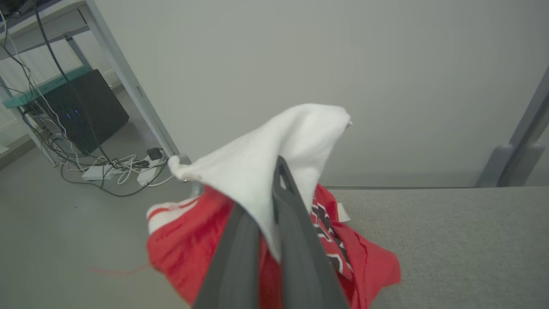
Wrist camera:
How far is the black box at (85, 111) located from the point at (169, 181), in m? 0.933 meters
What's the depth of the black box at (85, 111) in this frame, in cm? 140.6 centimeters
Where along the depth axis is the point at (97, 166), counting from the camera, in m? 1.361 meters
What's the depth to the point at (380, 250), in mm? 232 millimeters
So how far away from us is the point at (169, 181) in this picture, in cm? 107.6 centimeters
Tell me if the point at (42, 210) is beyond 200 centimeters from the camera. no
